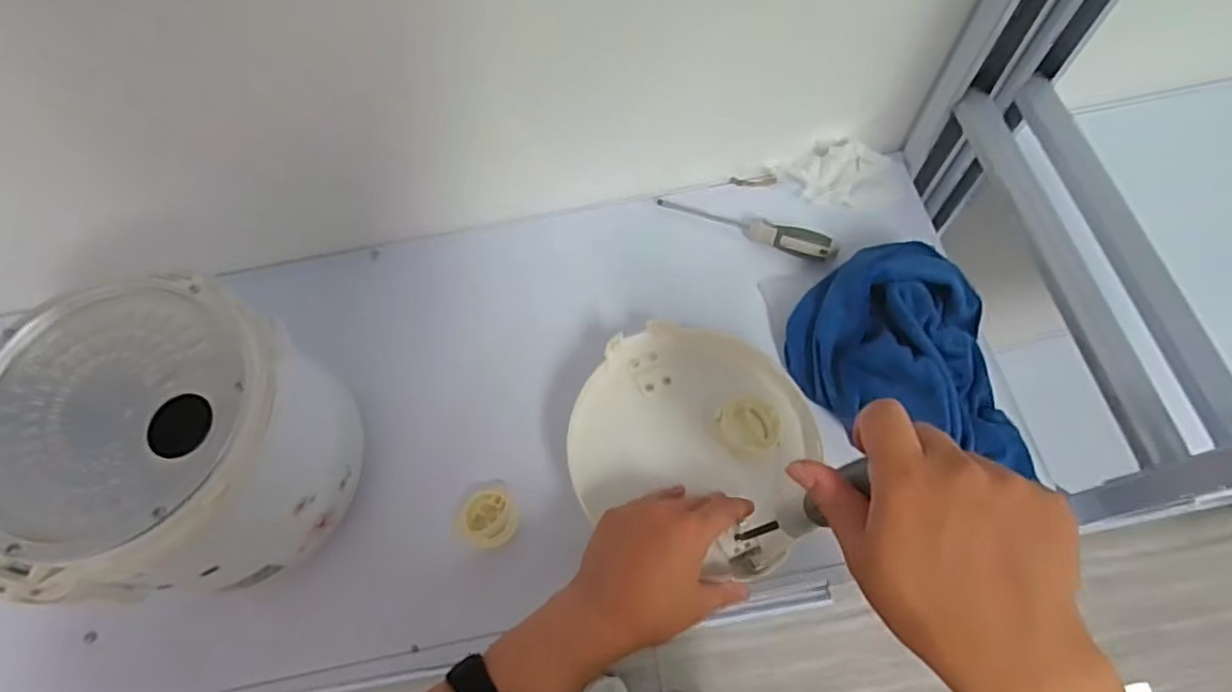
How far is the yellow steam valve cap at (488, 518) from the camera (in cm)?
55.5
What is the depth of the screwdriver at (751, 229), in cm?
65.8
